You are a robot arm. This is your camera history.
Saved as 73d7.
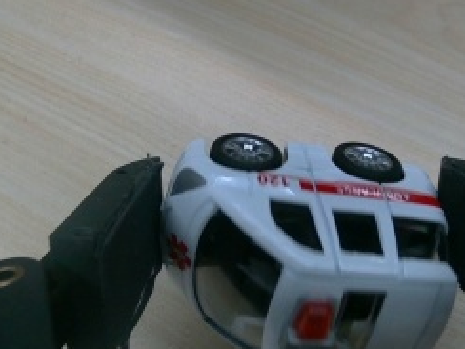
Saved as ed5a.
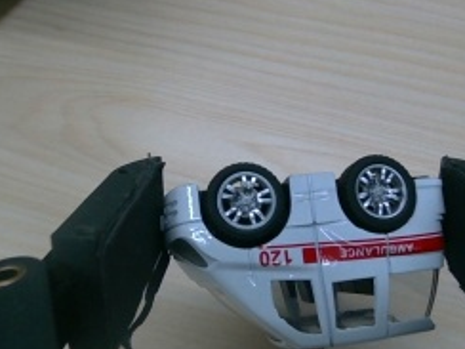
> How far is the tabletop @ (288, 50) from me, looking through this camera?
20.5 centimetres
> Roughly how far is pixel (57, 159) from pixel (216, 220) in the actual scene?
11.8 centimetres
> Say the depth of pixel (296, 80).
19.6 centimetres
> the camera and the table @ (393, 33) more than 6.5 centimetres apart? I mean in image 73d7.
Yes
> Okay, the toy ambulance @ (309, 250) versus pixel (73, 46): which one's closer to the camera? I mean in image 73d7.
The toy ambulance @ (309, 250)
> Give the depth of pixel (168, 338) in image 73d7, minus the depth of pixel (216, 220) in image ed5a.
3.4 centimetres
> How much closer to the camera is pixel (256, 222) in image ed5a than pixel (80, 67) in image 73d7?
7.6 centimetres
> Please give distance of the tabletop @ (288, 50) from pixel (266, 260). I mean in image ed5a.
14.7 centimetres
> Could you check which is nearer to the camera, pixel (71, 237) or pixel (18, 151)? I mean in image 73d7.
Pixel (71, 237)
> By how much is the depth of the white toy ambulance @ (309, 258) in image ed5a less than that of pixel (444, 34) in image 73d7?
7.6 centimetres
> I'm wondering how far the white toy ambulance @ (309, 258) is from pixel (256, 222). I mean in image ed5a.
1.3 centimetres
